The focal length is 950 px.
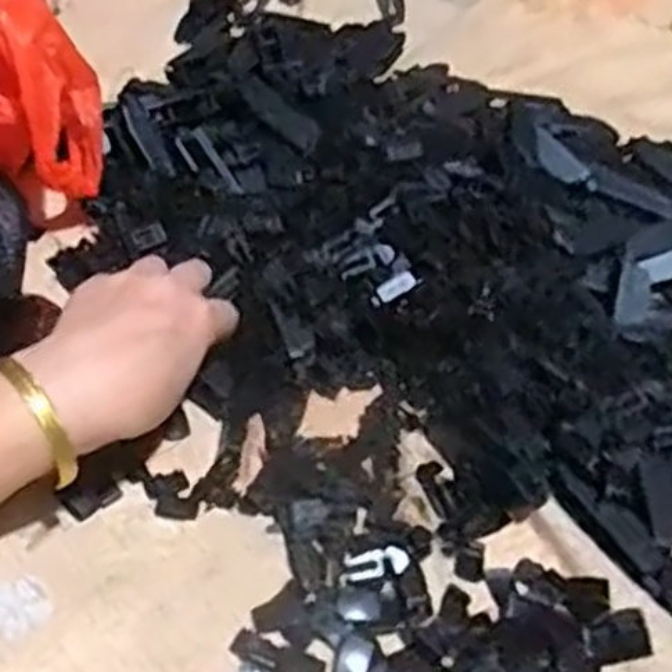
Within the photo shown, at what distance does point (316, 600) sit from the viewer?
16.38 inches

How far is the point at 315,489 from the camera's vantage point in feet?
1.444

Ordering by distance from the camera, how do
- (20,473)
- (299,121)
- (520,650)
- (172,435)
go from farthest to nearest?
1. (299,121)
2. (172,435)
3. (520,650)
4. (20,473)

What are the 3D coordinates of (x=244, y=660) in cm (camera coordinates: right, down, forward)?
(-3.9, 13.3, 39.5)

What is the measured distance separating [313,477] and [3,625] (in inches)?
5.92

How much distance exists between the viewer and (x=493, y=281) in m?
0.494

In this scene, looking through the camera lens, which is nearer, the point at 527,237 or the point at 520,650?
the point at 520,650

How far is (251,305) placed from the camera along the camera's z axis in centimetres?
49.4

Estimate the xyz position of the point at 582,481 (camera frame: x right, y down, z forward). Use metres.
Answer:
(0.113, 0.067, 0.462)

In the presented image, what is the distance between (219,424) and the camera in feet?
1.556

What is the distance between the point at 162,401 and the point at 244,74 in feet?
1.012

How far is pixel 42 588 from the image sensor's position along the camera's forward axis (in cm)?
40.2

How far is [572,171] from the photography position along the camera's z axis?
604mm

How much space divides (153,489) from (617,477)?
21.7 centimetres

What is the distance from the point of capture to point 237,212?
1.799 feet

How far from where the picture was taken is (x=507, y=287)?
49.9cm

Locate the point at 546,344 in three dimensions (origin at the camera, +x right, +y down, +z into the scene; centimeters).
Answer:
(10.4, 0.3, 49.2)

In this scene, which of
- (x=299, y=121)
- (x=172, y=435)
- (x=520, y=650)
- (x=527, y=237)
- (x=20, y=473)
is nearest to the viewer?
(x=20, y=473)

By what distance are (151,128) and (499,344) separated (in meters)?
0.267

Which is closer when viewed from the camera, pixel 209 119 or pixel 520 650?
pixel 520 650

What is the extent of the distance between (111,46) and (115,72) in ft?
0.109

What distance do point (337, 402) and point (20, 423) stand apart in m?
0.188

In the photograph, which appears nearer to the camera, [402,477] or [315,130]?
[402,477]
